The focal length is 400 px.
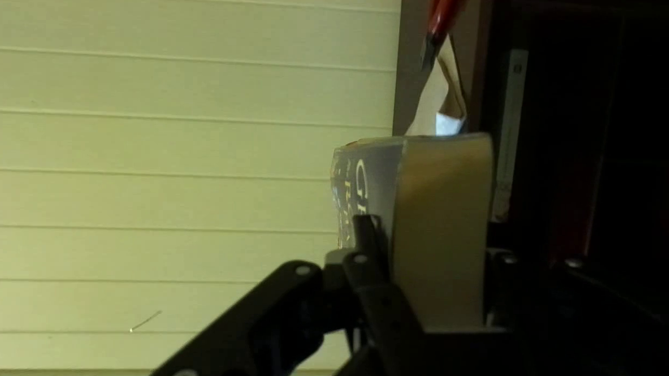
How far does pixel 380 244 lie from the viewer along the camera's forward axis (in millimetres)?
139

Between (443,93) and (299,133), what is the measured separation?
0.888 ft

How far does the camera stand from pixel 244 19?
54.3 centimetres

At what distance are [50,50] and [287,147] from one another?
0.34 meters

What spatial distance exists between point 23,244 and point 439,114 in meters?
0.60

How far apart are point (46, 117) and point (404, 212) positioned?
1.953 feet

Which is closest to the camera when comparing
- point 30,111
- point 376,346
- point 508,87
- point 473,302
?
point 376,346

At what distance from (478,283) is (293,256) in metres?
0.51

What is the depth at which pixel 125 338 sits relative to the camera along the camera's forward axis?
600 millimetres

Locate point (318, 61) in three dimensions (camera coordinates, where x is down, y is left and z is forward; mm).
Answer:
(-178, 22, 559)

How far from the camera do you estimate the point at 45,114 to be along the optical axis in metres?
0.54

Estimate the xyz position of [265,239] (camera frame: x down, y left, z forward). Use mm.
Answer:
(76, 102, 591)

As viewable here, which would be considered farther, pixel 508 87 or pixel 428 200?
pixel 508 87

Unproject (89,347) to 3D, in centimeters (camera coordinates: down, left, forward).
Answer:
(24.0, 36.9, 59.7)

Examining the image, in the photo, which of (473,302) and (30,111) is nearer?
(473,302)

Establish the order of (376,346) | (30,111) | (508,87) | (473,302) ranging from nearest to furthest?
(376,346)
(473,302)
(508,87)
(30,111)

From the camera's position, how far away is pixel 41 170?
0.55m

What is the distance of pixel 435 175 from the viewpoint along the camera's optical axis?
123mm

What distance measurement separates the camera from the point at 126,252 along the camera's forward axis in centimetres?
57.9

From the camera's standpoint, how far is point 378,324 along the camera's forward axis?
0.296 ft

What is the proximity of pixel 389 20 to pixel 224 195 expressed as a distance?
1.126 feet

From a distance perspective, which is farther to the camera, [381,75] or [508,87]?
[381,75]

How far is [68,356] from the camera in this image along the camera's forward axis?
23.50 inches
